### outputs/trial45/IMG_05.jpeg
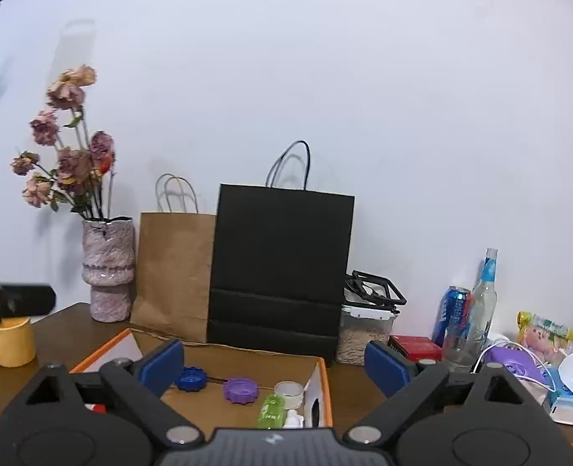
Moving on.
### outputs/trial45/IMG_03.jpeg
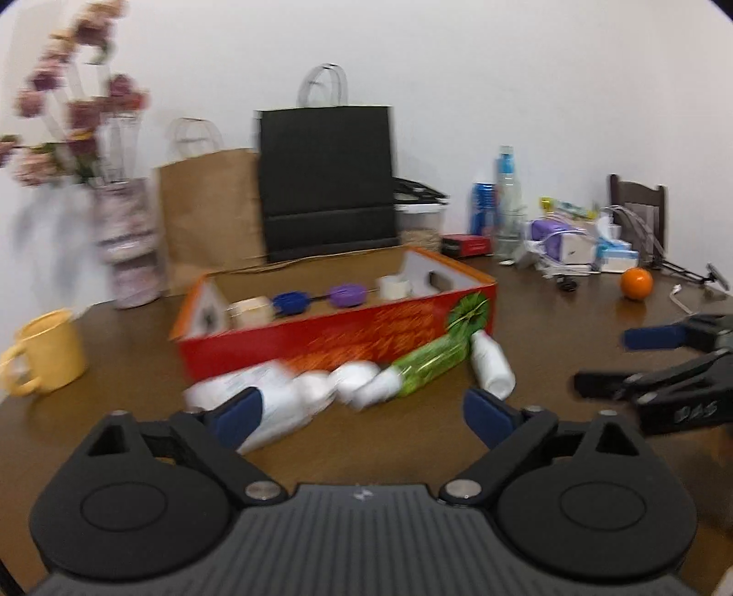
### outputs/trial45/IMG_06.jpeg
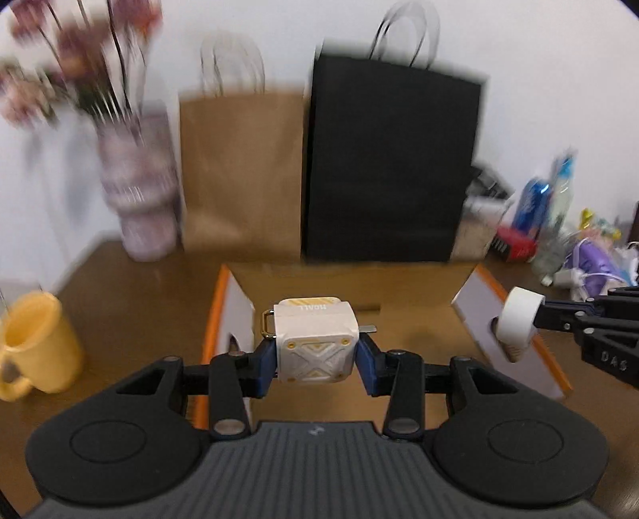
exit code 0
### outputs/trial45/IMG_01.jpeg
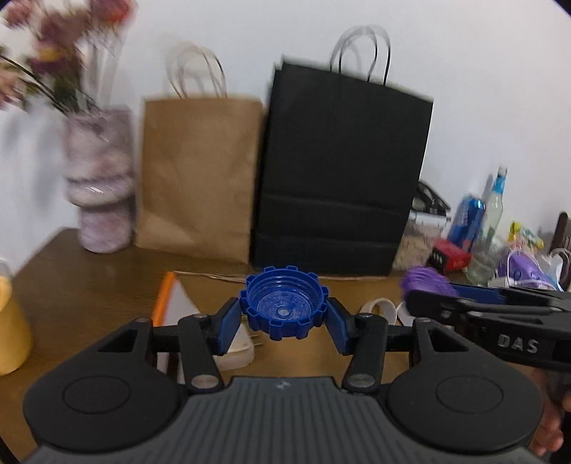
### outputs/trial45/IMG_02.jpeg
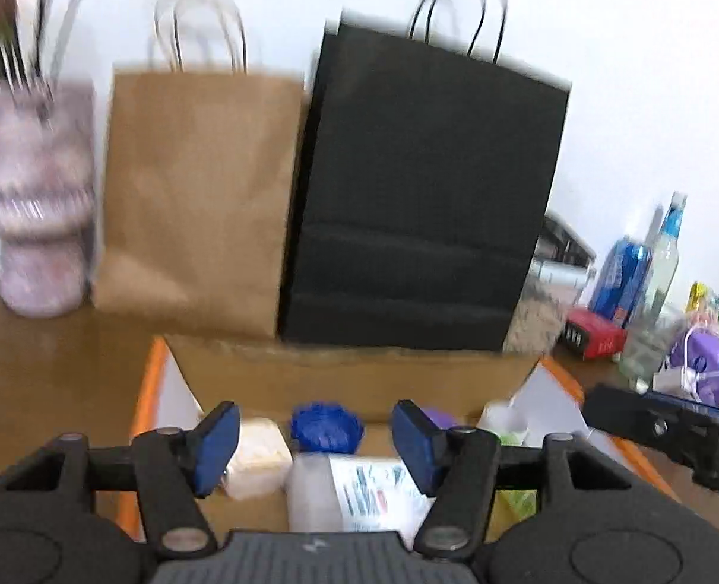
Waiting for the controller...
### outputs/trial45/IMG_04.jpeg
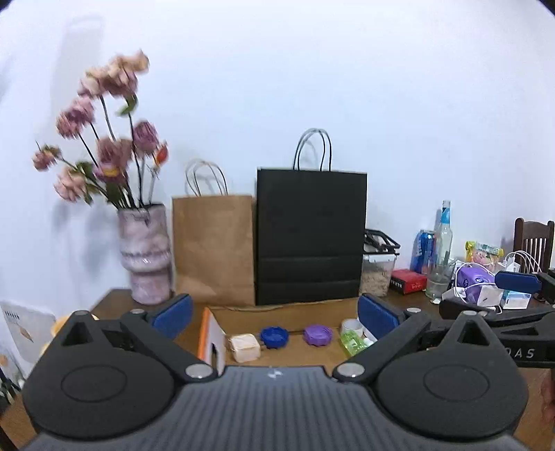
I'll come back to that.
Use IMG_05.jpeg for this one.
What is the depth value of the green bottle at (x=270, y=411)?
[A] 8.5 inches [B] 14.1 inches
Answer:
[B] 14.1 inches
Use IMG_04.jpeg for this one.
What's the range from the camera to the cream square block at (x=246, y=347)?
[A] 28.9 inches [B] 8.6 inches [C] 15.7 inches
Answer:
[C] 15.7 inches
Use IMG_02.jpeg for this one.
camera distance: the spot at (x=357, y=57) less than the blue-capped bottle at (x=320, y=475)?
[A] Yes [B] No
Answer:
[B] No
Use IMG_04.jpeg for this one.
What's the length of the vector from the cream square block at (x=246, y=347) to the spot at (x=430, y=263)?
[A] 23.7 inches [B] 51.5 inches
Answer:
[A] 23.7 inches
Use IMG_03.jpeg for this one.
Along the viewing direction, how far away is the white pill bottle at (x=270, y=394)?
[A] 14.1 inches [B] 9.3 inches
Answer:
[B] 9.3 inches
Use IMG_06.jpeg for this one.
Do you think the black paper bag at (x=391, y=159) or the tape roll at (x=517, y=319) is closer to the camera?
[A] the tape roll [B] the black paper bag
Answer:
[A] the tape roll
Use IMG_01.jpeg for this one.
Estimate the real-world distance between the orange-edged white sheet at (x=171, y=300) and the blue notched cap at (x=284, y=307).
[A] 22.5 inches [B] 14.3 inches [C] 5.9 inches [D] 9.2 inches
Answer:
[C] 5.9 inches
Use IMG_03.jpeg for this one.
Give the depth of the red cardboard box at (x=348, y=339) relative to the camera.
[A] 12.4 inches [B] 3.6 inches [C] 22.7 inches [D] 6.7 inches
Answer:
[A] 12.4 inches
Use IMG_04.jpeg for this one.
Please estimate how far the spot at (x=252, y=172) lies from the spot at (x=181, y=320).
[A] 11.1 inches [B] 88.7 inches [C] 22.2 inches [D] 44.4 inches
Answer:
[C] 22.2 inches
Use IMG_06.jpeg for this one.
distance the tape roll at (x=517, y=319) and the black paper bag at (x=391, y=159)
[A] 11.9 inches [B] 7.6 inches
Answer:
[A] 11.9 inches
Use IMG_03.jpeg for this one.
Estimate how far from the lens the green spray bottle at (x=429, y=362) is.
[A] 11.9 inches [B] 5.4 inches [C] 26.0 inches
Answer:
[A] 11.9 inches
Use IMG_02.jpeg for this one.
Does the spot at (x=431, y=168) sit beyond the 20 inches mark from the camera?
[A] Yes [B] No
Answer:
[B] No
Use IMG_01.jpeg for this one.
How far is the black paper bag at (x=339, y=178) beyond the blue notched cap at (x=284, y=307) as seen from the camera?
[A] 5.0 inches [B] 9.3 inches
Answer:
[B] 9.3 inches
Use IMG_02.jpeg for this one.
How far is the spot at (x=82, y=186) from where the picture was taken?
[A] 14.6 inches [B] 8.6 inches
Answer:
[A] 14.6 inches
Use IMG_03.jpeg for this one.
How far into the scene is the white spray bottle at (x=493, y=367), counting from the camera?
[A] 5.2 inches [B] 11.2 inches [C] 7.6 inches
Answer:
[B] 11.2 inches
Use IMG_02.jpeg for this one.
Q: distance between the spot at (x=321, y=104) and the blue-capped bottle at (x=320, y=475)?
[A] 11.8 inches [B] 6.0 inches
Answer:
[A] 11.8 inches
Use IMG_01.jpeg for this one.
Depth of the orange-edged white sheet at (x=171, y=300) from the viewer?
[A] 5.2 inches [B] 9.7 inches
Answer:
[B] 9.7 inches
